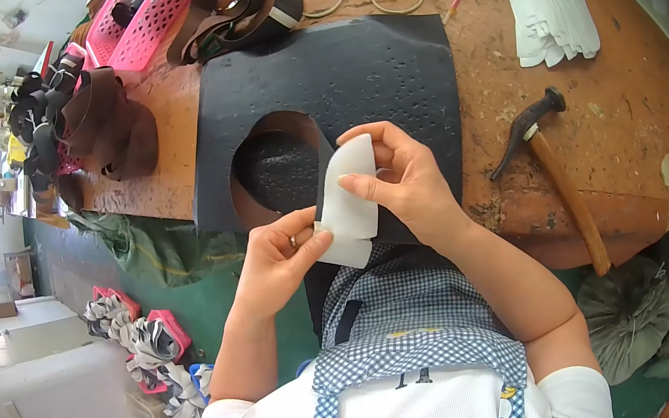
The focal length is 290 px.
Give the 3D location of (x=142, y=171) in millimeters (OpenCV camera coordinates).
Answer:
(-392, -77, 500)

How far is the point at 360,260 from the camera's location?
0.310 m

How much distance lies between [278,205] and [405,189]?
0.698 ft

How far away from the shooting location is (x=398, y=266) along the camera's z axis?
466 millimetres

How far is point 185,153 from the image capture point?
48.4 centimetres

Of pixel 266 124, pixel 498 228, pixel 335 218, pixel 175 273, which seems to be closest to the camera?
pixel 335 218

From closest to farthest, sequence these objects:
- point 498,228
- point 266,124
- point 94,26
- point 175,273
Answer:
point 498,228
point 266,124
point 94,26
point 175,273

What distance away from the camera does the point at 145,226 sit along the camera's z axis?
0.784 meters

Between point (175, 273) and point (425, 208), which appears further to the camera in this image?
point (175, 273)

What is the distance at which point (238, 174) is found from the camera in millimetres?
423

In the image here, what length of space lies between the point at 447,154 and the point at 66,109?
2.170ft

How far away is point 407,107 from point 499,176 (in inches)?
5.66

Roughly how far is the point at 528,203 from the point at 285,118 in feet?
1.072

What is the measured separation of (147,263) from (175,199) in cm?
48.7

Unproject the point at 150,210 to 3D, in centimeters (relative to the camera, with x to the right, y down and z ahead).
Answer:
(-38.8, 0.6, 52.7)

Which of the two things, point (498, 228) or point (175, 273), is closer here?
point (498, 228)

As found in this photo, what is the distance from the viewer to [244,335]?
0.277m

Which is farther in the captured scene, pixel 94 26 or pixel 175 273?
pixel 175 273

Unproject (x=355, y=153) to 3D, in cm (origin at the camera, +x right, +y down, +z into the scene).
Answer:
(2.0, -5.1, 26.5)

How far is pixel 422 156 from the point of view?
24.7cm

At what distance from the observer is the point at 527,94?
0.297m

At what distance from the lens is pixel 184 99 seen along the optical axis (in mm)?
485

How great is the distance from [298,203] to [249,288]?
0.160 m
